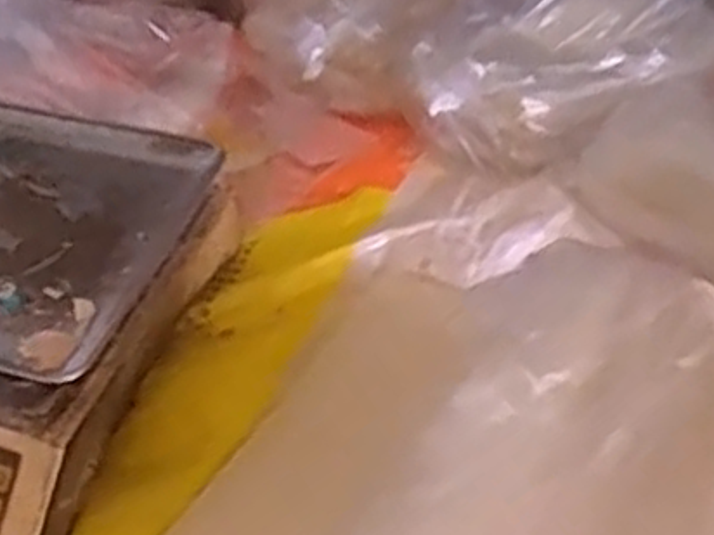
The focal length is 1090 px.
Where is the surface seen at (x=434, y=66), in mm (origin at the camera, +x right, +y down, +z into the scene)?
(52, -150, 860)

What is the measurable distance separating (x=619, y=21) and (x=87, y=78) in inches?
16.15

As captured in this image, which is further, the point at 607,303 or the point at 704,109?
the point at 704,109

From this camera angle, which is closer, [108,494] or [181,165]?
[108,494]

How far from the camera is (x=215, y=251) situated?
685 mm

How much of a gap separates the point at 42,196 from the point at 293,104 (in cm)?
30.8

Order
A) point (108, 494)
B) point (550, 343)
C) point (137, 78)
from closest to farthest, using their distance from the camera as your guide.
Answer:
point (550, 343), point (108, 494), point (137, 78)

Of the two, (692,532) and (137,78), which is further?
(137,78)

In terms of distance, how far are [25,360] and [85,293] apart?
0.066 meters

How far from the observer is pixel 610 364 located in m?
0.500

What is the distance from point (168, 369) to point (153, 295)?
0.069 m

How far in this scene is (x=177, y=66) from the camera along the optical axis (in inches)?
35.56

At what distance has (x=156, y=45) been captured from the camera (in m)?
0.906

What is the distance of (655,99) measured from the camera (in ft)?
2.733

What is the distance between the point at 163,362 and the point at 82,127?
0.168m

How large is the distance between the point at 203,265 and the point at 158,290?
0.181ft

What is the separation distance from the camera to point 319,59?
0.879m

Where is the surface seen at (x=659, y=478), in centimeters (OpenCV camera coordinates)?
(11.4, 8.3, 44.9)

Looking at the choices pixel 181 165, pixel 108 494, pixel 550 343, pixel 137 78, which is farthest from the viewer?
pixel 137 78

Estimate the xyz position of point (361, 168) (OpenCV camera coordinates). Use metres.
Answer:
(-0.001, -0.074, 0.841)

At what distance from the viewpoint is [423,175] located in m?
0.845

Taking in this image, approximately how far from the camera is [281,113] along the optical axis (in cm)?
91.1

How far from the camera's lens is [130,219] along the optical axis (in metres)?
0.642
